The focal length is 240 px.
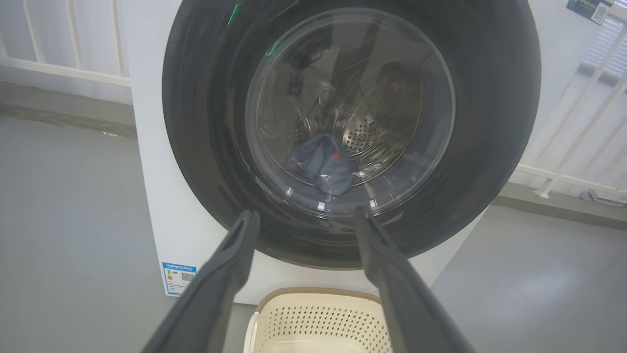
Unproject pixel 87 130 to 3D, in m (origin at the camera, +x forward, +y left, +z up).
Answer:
(0.922, 0.919, 0.167)

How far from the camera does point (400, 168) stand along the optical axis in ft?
1.351

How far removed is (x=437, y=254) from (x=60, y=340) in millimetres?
725

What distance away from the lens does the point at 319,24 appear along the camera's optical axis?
288 millimetres

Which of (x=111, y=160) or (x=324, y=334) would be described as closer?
(x=324, y=334)

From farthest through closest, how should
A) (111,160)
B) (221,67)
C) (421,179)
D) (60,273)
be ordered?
1. (111,160)
2. (60,273)
3. (421,179)
4. (221,67)

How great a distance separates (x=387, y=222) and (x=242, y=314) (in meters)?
0.386

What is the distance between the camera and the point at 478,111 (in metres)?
0.303

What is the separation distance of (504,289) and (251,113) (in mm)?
928

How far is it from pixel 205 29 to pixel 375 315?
1.824 ft

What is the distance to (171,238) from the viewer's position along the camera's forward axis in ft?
1.390

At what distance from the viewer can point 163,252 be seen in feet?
1.447

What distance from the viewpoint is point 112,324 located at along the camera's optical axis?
17.51 inches

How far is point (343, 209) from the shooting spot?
0.416 m

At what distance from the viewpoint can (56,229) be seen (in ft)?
1.881

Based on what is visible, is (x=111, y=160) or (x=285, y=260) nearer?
(x=285, y=260)

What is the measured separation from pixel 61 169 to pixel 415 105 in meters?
1.045

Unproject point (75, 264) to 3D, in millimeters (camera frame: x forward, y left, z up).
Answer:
(521, 554, -216)

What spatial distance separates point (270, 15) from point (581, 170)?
5.857 feet

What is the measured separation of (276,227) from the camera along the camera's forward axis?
37.2 cm

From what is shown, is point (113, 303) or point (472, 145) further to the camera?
point (113, 303)

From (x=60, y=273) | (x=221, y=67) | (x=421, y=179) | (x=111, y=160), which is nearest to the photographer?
(x=221, y=67)

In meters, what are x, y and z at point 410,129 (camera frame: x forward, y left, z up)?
(0.379, -0.154, 0.067)
